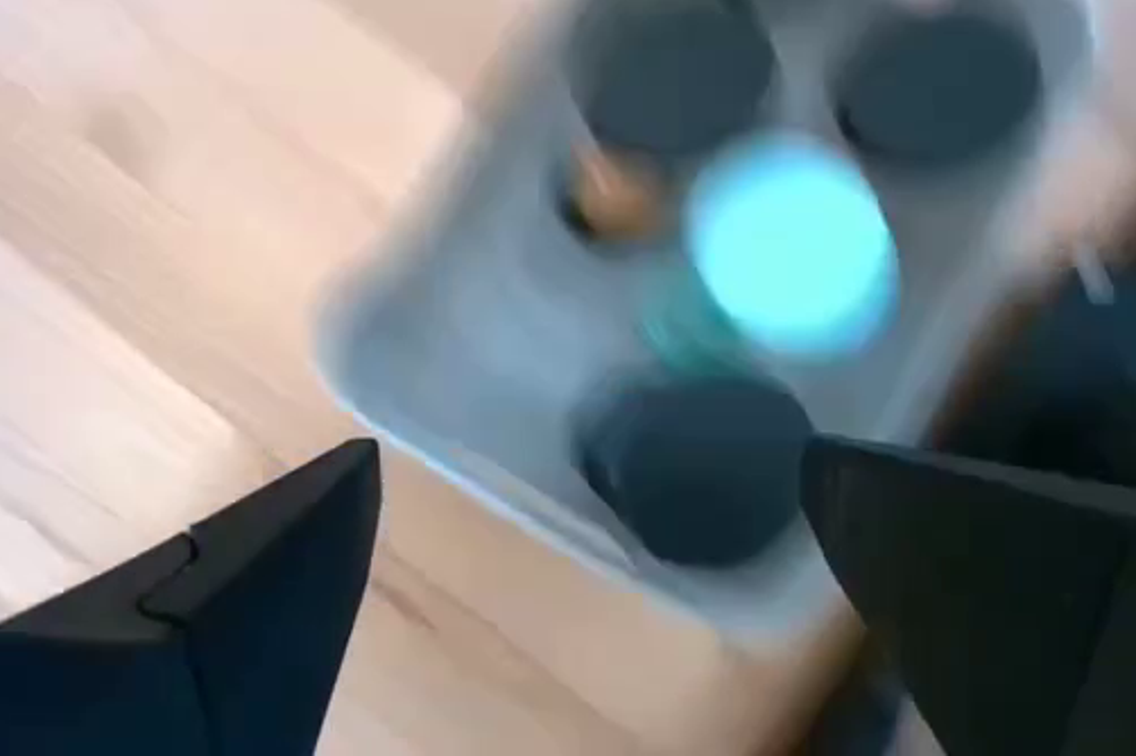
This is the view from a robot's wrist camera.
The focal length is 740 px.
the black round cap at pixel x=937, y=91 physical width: 47 mm
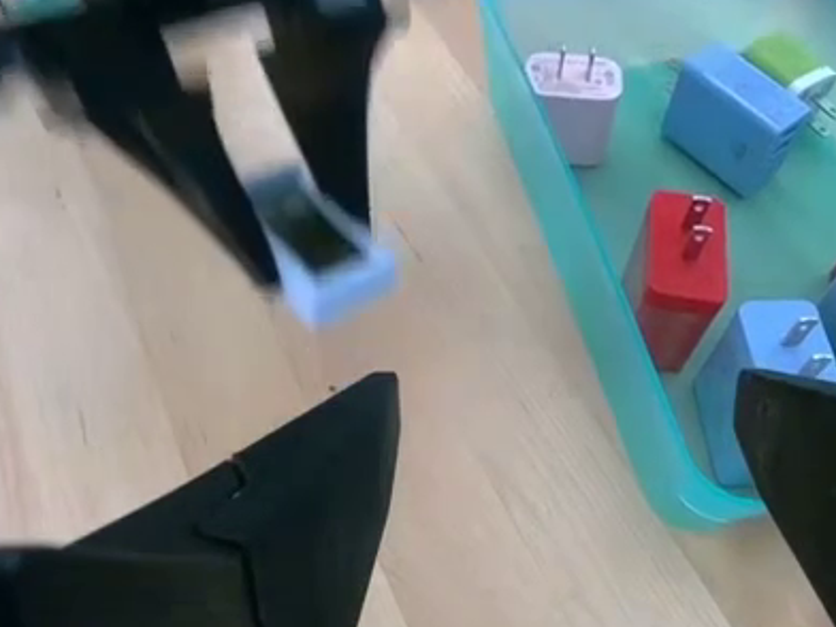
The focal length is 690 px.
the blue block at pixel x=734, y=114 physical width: 59 mm
